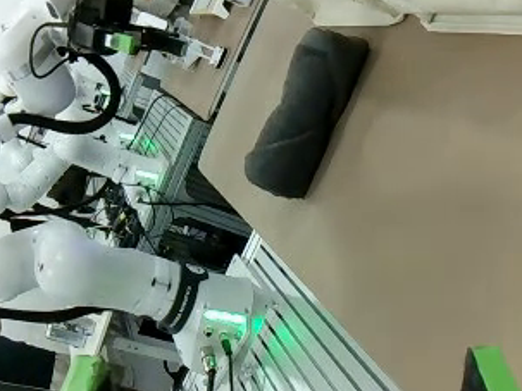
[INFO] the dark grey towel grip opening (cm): 7.0
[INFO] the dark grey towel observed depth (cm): 71.7
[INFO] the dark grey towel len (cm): 20.7
